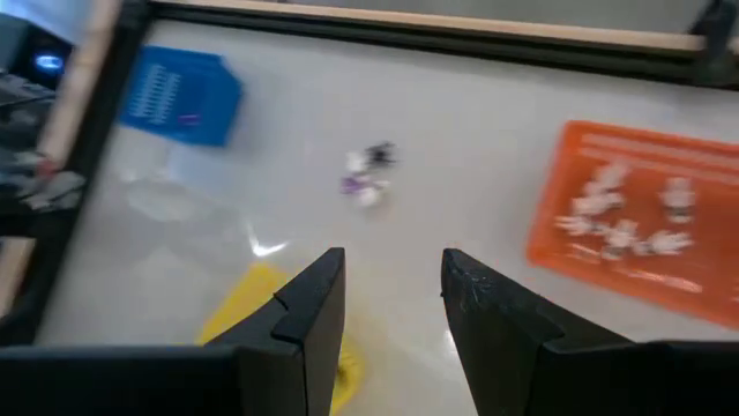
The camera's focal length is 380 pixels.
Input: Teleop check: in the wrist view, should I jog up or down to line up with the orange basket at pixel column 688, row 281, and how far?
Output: 9.4 cm down.
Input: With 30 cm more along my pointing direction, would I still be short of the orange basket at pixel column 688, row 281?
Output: No.
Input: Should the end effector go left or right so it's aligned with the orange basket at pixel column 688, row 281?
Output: Right.
